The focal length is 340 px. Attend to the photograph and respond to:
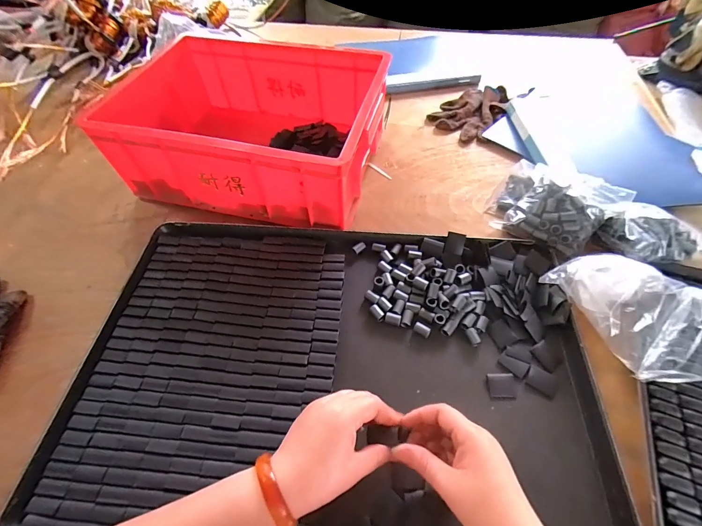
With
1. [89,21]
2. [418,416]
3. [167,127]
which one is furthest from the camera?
[89,21]

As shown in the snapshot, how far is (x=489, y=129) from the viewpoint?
26.69 inches

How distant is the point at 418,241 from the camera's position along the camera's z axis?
0.504 meters

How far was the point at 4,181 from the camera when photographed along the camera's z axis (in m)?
0.639

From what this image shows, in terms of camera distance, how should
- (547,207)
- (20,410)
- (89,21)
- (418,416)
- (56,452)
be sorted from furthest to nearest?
1. (89,21)
2. (547,207)
3. (20,410)
4. (56,452)
5. (418,416)

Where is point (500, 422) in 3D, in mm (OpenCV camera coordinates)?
(167, 179, 378)

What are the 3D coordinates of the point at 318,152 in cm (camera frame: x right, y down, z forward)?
(-5.7, -19.7, 60.1)

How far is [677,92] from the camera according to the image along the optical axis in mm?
765

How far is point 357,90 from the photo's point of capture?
62.1 centimetres

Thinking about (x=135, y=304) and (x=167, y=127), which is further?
(x=167, y=127)

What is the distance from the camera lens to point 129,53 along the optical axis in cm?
88.4

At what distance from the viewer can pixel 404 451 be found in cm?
30.3

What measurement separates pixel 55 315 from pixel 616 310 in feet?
2.349

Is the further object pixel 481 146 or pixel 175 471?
pixel 481 146

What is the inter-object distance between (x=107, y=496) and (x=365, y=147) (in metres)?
0.503

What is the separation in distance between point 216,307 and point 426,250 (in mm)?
305

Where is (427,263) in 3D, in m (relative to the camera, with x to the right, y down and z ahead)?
(0.108, 0.000, 0.477)

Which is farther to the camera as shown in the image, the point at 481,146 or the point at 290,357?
the point at 481,146

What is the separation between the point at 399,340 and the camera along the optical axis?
435mm

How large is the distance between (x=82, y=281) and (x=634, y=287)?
72.3 cm

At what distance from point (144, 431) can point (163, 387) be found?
4.7cm

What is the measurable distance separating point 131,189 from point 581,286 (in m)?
0.698

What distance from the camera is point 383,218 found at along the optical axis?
21.82 inches
